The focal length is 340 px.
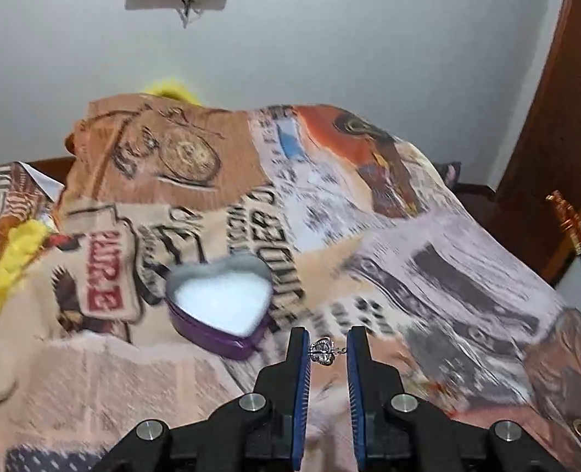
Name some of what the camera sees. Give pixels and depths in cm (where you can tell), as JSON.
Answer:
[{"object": "purple heart-shaped tin", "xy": [219, 308], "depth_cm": 27.8}, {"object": "newsprint-patterned blanket", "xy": [120, 394], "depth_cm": 20.7}, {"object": "small silver charm", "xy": [323, 351]}]

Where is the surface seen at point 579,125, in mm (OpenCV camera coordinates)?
(1580, -661, 1295)

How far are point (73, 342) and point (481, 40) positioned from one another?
2.047 metres

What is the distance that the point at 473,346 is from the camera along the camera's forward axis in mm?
235

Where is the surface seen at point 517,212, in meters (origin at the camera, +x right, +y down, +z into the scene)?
(1.445, -0.167, 1.810)

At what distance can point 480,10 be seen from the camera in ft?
4.221

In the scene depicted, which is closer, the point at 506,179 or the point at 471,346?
the point at 471,346

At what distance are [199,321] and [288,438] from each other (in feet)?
0.657

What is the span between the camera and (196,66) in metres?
1.235

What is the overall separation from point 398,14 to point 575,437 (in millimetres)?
1654

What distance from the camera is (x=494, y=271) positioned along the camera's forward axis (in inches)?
14.38

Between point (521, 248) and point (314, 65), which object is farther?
point (521, 248)

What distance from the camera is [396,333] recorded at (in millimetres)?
250

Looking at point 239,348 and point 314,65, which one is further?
point 314,65

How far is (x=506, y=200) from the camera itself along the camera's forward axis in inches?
75.22

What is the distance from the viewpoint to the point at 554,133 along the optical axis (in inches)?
57.97

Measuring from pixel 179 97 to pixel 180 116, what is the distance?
2.497 ft

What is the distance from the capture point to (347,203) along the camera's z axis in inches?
20.25
